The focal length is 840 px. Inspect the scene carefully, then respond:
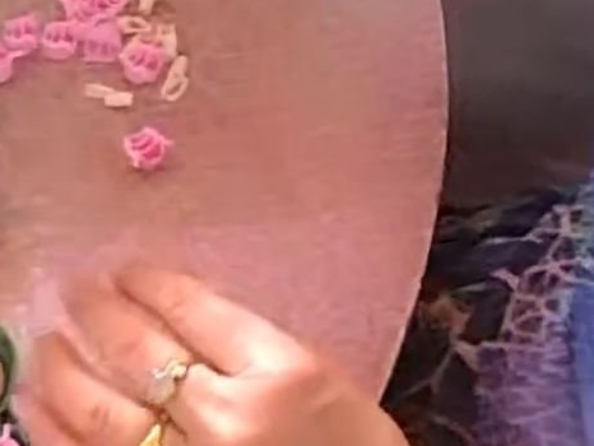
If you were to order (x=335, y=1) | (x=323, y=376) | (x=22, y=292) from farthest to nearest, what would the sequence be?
(x=335, y=1)
(x=22, y=292)
(x=323, y=376)

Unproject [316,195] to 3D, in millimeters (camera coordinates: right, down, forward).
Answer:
(8, -13, 390)

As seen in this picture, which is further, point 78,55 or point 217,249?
point 78,55

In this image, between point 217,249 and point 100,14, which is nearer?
point 217,249

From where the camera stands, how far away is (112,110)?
0.409m

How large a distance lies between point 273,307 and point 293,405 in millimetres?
100

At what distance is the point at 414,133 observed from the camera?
1.350 feet

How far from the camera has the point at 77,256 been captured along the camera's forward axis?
36.6cm

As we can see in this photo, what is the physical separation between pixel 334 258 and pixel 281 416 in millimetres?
122

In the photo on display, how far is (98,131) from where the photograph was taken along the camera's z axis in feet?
1.321

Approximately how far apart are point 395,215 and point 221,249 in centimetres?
7.8

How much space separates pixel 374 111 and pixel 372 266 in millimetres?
86

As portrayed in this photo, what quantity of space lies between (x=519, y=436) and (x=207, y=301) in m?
0.123

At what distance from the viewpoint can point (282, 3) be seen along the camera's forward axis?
0.454m

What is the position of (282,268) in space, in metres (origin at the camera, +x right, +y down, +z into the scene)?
(-0.007, 0.019, 0.370)

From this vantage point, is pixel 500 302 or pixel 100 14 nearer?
pixel 500 302

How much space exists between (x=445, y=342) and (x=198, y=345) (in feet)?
0.552

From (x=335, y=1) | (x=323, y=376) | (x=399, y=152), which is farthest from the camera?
(x=335, y=1)

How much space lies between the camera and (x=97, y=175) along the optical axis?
1.282 ft

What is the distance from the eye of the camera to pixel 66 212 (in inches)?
14.81

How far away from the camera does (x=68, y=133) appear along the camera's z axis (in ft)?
1.312

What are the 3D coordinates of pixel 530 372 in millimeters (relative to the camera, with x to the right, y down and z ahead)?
(82, 53, 332)

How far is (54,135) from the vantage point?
1.302ft
